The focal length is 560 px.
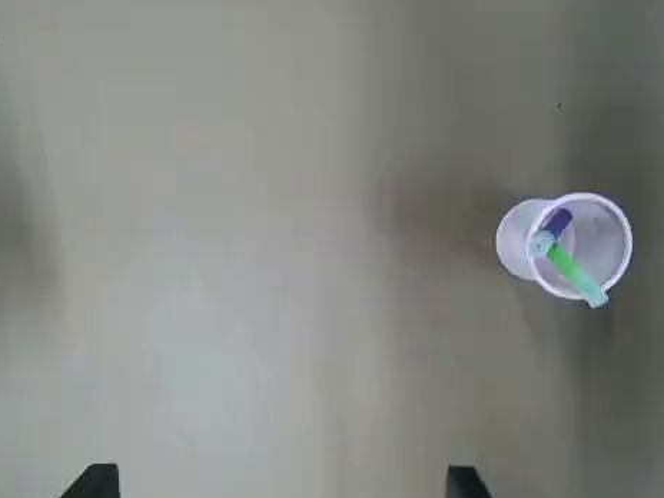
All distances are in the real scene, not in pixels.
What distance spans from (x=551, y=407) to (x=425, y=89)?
0.36m

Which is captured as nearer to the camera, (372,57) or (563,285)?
(563,285)

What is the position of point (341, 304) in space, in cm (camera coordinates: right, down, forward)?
(0.9, 5.7, 57.3)

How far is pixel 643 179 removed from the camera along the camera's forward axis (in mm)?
573

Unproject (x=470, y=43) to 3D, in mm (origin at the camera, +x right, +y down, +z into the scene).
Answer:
(133, -198, 556)

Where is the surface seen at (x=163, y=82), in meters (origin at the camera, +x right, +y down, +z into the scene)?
(-0.164, -0.162, 0.549)

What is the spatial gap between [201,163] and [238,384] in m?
0.23

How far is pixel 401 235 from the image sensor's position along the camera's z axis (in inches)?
22.43

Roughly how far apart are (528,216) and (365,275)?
0.17m

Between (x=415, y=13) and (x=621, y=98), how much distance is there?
0.22 metres

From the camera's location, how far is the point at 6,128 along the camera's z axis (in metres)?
0.55

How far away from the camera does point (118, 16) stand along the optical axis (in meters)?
0.54

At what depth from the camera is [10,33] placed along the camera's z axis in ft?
1.77

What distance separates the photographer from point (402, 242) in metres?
0.57

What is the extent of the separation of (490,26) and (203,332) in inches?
16.34

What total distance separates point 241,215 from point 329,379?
0.639ft

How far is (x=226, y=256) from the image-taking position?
1.855 ft

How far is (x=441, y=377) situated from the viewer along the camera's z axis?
0.58m

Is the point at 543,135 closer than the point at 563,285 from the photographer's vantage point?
No

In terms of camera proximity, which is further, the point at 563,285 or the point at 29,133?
the point at 29,133

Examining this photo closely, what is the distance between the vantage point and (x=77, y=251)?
0.56 m
